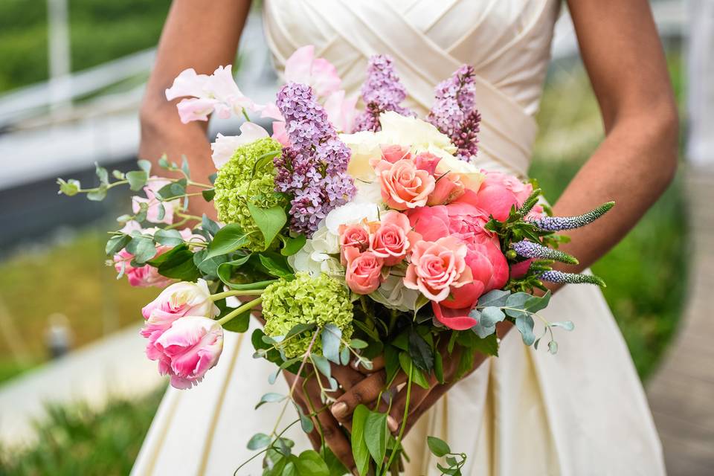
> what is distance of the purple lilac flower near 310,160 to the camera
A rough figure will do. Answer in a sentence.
In camera coordinates, the purple lilac flower near 310,160 has a depth of 999 millimeters.
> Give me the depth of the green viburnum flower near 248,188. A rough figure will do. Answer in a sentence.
From the viewpoint of this photo, the green viburnum flower near 248,188 is 1019 millimeters away.
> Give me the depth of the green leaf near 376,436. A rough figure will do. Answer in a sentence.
In camera coordinates, the green leaf near 376,436 has a depth of 1023 millimeters.
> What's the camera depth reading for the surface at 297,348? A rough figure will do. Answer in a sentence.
Judging by eye, the surface at 297,348 is 993 millimeters from the camera.
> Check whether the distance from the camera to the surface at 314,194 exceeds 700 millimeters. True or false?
true
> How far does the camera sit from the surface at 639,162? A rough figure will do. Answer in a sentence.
The z-distance from the camera to the surface at 639,162 is 1278 millimeters.
